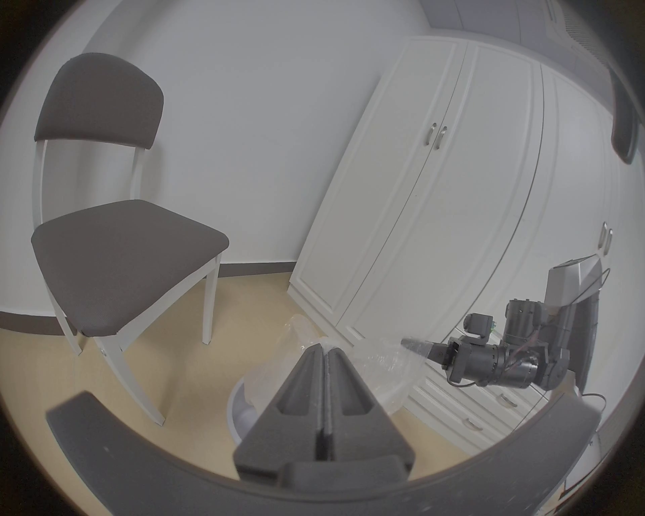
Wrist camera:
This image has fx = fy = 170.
camera-to-spot at (312, 113) distance:
0.741 m
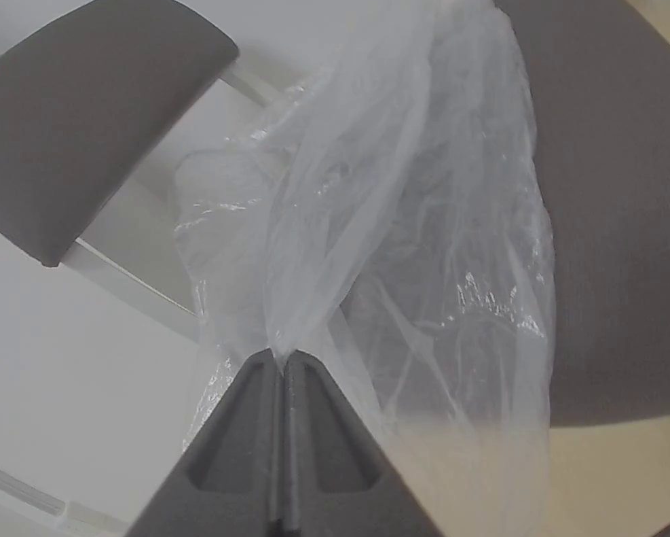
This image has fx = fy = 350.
camera-to-spot at (142, 63) distance:
0.312 m
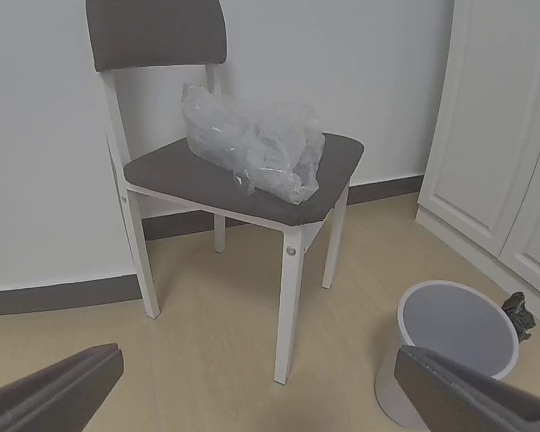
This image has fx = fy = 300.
camera-to-spot at (291, 315) distance:
0.492 m
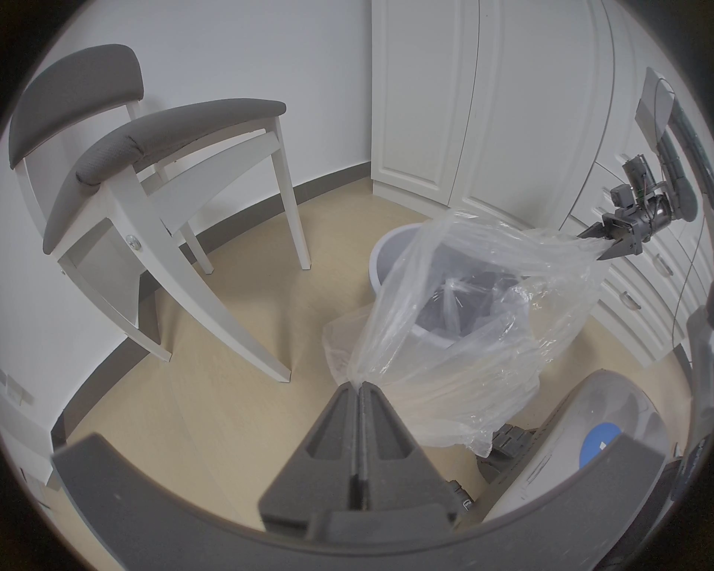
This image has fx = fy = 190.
camera-to-spot at (232, 406) distance:
0.326 m
